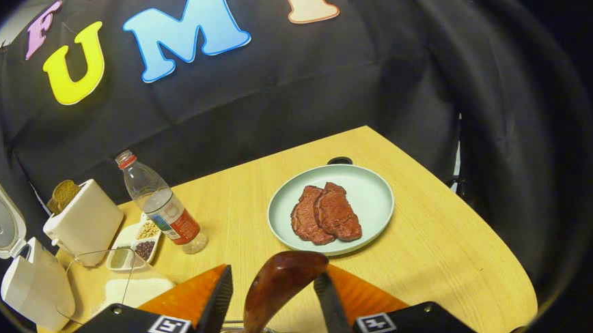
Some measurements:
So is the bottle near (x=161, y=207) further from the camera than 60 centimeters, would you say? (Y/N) N
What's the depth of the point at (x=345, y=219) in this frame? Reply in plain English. It's about 30 centimeters away.
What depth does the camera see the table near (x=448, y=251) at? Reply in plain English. The table near (x=448, y=251) sits about 22 centimeters away.
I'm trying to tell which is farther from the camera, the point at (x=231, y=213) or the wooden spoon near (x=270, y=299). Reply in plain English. The point at (x=231, y=213) sits farther back.
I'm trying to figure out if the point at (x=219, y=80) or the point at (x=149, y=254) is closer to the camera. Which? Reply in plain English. Looks like the point at (x=149, y=254).
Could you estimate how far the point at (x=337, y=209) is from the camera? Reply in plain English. Roughly 31 centimeters from the viewpoint.
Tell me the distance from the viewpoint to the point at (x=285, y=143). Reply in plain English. 66 centimeters.
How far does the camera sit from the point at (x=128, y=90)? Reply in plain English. About 49 centimeters.
